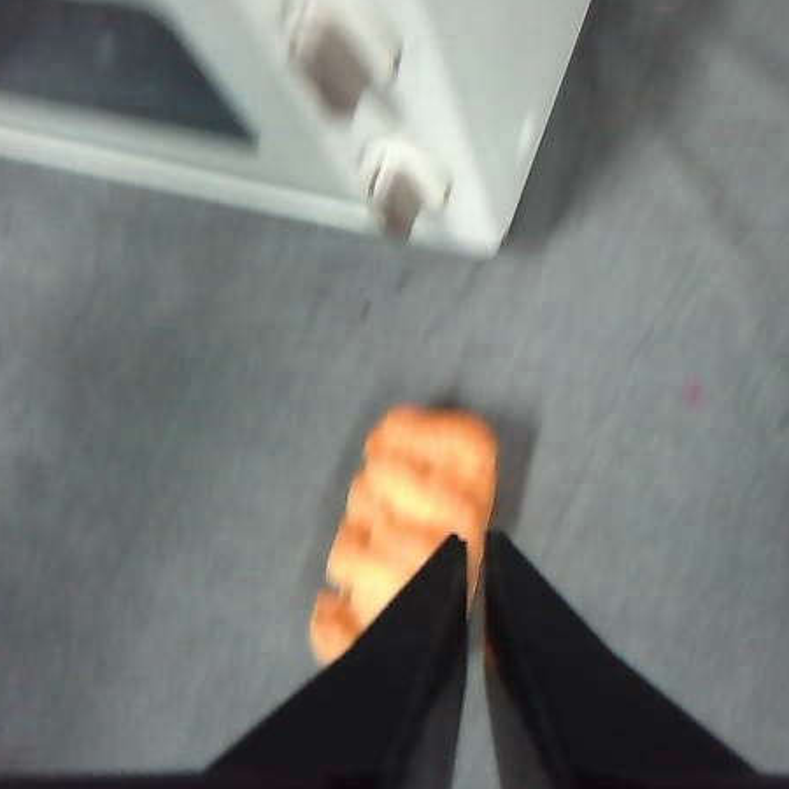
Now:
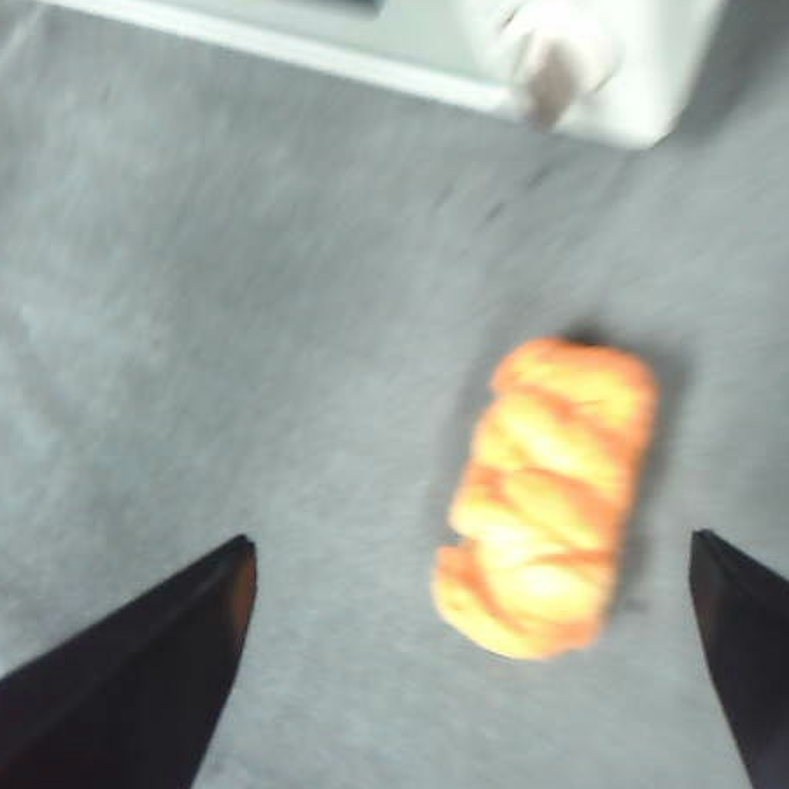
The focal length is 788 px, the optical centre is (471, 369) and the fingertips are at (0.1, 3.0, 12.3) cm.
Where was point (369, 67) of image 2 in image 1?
[251, 193]
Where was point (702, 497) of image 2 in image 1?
[542, 539]
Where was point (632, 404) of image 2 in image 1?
[480, 460]
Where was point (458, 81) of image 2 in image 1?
[326, 203]
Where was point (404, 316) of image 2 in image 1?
[285, 401]
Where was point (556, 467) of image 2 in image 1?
[417, 519]
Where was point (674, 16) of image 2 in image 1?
[492, 150]
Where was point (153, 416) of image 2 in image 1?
[43, 506]
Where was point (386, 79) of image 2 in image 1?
[267, 204]
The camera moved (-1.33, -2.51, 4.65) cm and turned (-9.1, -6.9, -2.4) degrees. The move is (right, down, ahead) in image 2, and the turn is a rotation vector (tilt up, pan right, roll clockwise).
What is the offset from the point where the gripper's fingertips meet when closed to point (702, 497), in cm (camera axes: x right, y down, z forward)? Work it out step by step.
Match in image 1: (542, 539)
Lens distortion: small
Without the rotation = (542, 539) rotated by (9.1, 6.9, 2.4) degrees = (632, 418)
Parallax in y = 418 - 497 = -79 px
Pixels from centre = 418 - 369 = 49 px
Depth = (focal length × move down - pixels from centre × move ahead) / parallax = (788 × (-2.51) - 49 × 4.65) / (-79) = (-1977.88 - 227.85) / (-79) = -2205.73 / (-79) = 27.9 cm
Right of the camera = (x - centre x) × depth / focal length = (702 - 471) × 27.9 / 788 = 8.2 cm
Down from the camera = (y - centre y) × depth / focal length = (497 - 369) × 27.9 / 788 = 4.5 cm
Offset = (right, down, depth) - fingertips = (8.2, 4.5, 27.9) - (0.1, 3.0, 12.3) = (8.1, 1.5, 15.6) cm
Between the fingers? no
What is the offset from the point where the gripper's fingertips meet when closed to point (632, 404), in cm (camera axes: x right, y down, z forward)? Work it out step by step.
Match in image 1: (480, 460)
Lens distortion: small
Without the rotation = (480, 460) rotated by (9.1, 6.9, 2.4) degrees = (574, 337)
Parallax in y = 337 - 404 = -67 px
Pixels from centre = 337 - 369 = -32 px
Depth = (focal length × move down - pixels from centre × move ahead) / parallax = (788 × (-2.51) - (-32) × 4.65) / (-67) = (-1977.88 - (-148.8)) / (-67) = -1829.08 / (-67) = 27.3 cm
Right of the camera = (x - centre x) × depth / focal length = (632 - 471) × 27.3 / 788 = 5.6 cm
Down from the camera = (y - centre y) × depth / focal length = (404 - 369) × 27.3 / 788 = 1.2 cm
Offset = (right, down, depth) - fingertips = (5.6, 1.2, 27.3) - (0.1, 3.0, 12.3) = (5.5, -1.8, 15.0) cm
Between the fingers? no
